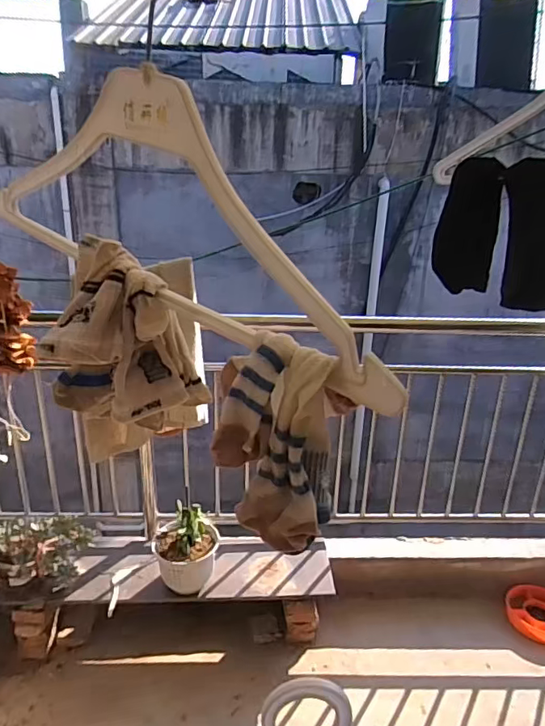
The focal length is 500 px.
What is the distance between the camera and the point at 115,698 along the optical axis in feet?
5.782

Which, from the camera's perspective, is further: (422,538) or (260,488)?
(422,538)

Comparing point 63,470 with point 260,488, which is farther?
point 63,470

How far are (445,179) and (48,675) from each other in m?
2.095

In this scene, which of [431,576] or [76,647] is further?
[431,576]

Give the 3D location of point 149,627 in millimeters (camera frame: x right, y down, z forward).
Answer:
(-488, 1055, 1996)

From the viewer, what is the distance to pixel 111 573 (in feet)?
6.182

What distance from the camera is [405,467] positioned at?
201.5 centimetres

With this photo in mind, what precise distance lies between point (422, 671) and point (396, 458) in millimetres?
767

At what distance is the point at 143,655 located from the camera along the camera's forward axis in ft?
6.345

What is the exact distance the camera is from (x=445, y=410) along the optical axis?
6.280ft

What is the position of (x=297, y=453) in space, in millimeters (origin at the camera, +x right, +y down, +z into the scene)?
(13, 47, 260)

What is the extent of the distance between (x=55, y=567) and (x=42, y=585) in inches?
3.41

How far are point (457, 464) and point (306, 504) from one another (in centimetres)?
193.6

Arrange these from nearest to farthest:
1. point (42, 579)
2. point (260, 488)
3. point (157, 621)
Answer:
point (260, 488) → point (42, 579) → point (157, 621)

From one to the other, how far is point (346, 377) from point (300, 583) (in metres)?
1.814

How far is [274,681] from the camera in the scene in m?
1.760

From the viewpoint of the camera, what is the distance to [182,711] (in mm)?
1698

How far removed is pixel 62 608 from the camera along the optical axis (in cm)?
195.2

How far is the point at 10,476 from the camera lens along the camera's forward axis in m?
2.041

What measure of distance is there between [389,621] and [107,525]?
1283 mm

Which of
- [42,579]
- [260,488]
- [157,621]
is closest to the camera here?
[260,488]

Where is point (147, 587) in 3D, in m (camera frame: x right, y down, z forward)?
(-0.451, 0.809, 1.807)
